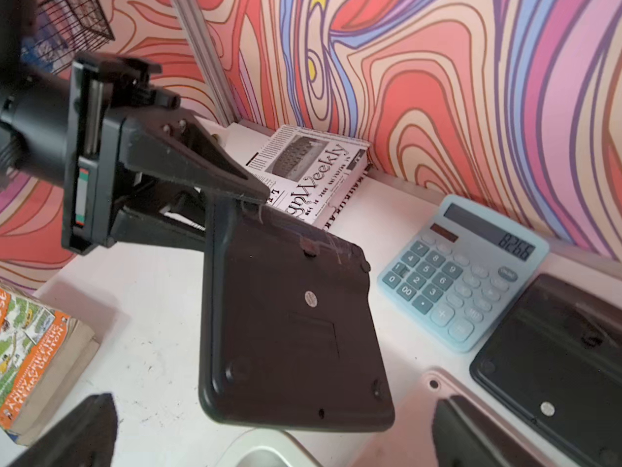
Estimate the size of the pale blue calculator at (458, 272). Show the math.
Real span ≈ 15.1 cm
Opposite edges: (419, 324), (502, 215)
Span in pixels = √((502 - 419)² + (324 - 215)²) = 137 px
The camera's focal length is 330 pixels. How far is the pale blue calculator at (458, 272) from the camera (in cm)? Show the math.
Distance from the camera = focal length × real span / span in pixels = 330 × 15.1 / 137 = 36.4 cm
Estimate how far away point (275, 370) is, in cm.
15.1
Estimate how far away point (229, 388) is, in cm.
13.4
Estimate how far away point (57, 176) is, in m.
0.182
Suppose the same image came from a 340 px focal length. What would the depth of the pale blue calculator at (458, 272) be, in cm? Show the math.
Distance from the camera = focal length × real span / span in pixels = 340 × 15.1 / 137 = 37.5 cm
